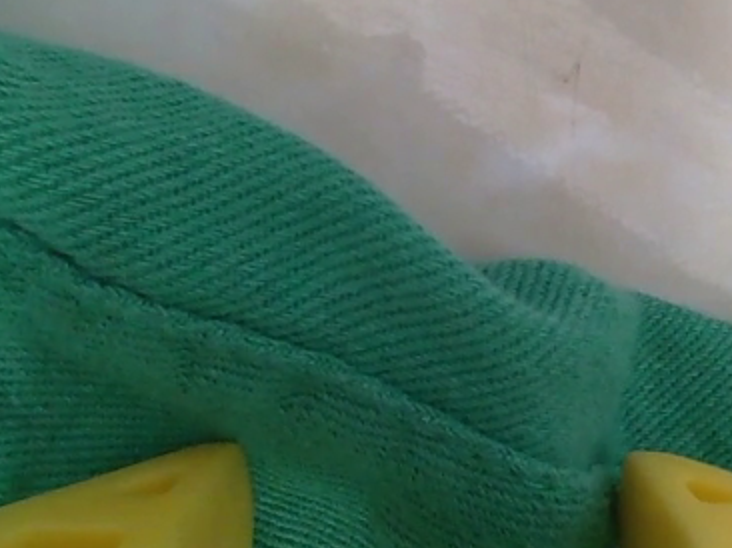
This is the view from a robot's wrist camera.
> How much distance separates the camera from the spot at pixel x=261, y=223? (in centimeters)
The depth is 8.2 centimeters.
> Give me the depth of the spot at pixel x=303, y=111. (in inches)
The depth is 3.7 inches.
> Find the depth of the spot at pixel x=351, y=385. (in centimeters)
The camera is 8.4 centimeters from the spot at pixel x=351, y=385.
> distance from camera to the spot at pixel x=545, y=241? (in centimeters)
That's 9.9 centimeters.
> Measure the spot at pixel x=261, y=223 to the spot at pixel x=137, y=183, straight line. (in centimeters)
~1.3 centimeters
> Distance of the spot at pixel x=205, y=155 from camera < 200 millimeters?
Yes.
